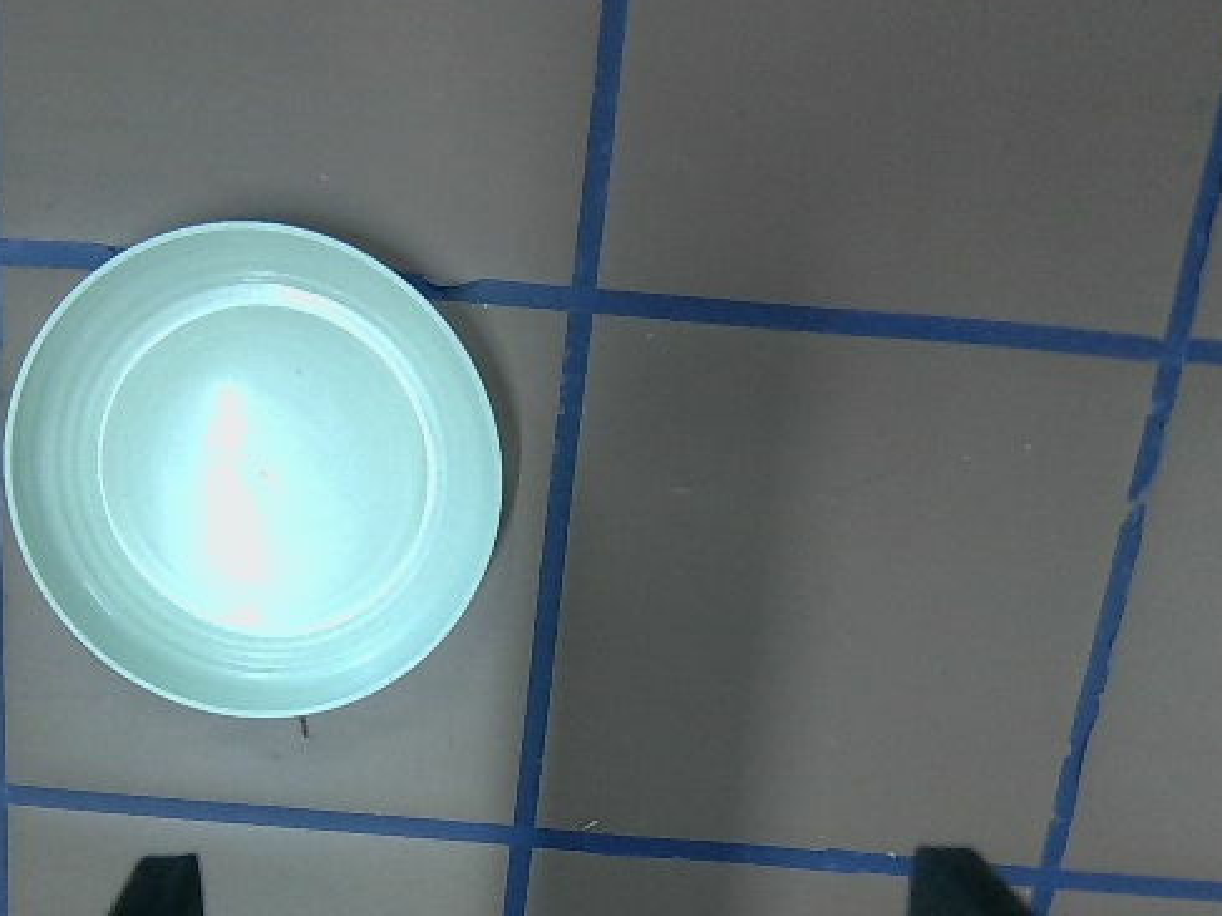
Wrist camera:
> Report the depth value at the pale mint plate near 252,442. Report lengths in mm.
Depth: 477 millimeters.
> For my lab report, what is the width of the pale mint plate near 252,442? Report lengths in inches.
About 7.7 inches, judging by the image.
